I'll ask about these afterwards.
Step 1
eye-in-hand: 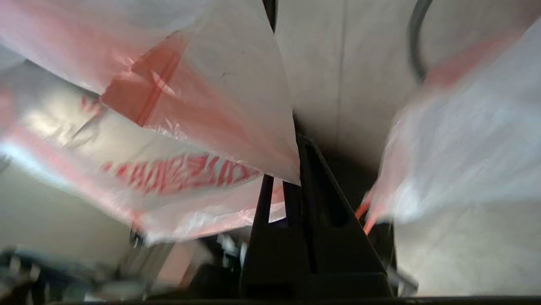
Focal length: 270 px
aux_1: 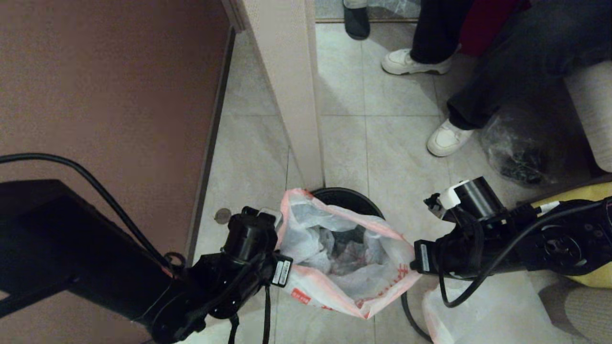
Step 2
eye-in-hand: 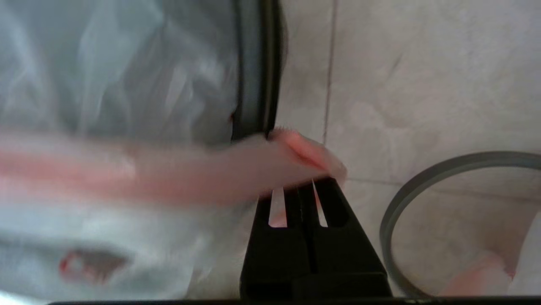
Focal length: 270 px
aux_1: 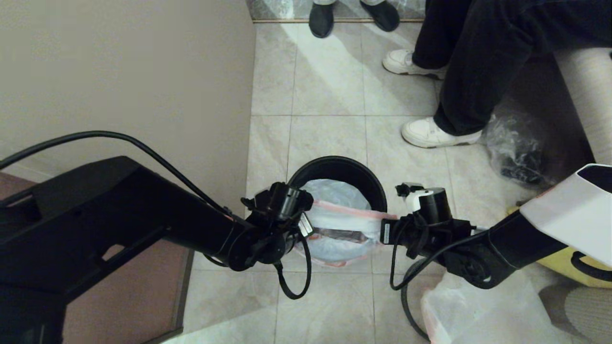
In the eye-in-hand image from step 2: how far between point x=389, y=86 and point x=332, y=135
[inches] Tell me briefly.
Approximately 3.4 in.
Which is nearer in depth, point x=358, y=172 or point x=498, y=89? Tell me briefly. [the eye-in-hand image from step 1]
Going with point x=498, y=89.
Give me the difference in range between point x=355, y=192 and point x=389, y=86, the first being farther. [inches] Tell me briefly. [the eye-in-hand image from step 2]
Point x=355, y=192 sits 2.4 in further back.
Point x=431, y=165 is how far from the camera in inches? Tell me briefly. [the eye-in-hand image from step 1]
Depth: 8.4 in.
